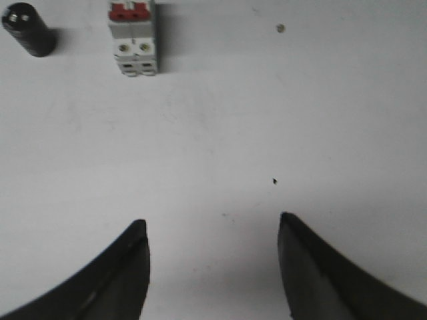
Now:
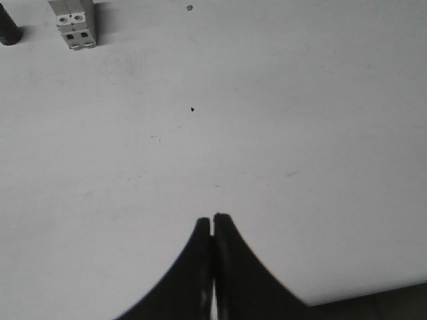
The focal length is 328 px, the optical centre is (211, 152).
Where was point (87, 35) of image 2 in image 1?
[149, 65]
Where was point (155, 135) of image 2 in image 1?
[231, 216]
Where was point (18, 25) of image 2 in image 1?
[49, 26]
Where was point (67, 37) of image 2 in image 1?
[124, 65]
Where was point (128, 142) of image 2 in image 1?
[197, 222]
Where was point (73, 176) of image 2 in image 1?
hidden
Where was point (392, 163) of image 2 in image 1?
out of view
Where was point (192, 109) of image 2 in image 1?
[274, 181]
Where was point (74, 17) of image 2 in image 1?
[139, 46]
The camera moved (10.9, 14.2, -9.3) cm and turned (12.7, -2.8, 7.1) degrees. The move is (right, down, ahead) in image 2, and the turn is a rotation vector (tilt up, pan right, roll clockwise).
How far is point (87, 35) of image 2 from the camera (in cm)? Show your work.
Match in image 1: (149, 65)
Lens distortion: small
With the camera's turn undone = (149, 65) rotated by (-12.7, 2.8, -7.1) degrees = (162, 147)
Parallax in y = 147 - 35 = 112 px
Pixels from centre = 147 - 152 = -5 px
Depth = (focal length × move down - pixels from centre × move ahead) / parallax = (328 × 14.2 - (-5) × (-9.3)) / 112 = (4657.6 - 46.5) / 112 = 4611.1 / 112 = 41.2 cm
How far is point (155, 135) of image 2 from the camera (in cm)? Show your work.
Match in image 1: (231, 216)
Lens distortion: small
With the camera's turn undone = (231, 216) rotated by (-12.7, 2.8, -7.1) degrees = (262, 292)
Parallax in y = 292 - 135 = 157 px
Pixels from centre = 292 - 152 = 140 px
Depth = (focal length × move down - pixels from centre × move ahead) / parallax = (328 × 14.2 - 140 × (-9.3)) / 157 = (4657.6 - (-1302)) / 157 = 5959.6 / 157 = 38.0 cm
